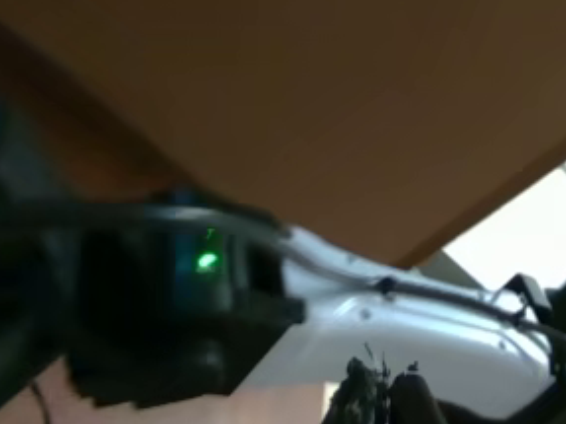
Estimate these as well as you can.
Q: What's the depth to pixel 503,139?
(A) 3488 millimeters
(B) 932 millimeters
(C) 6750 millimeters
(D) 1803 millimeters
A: B
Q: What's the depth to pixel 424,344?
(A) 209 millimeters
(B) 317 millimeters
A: B
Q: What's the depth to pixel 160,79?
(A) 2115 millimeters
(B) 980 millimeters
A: B
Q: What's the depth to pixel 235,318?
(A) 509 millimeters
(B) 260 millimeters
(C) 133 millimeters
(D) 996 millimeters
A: B
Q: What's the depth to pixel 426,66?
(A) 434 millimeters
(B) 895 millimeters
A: B
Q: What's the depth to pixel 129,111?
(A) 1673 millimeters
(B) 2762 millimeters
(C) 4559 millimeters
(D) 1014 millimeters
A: D
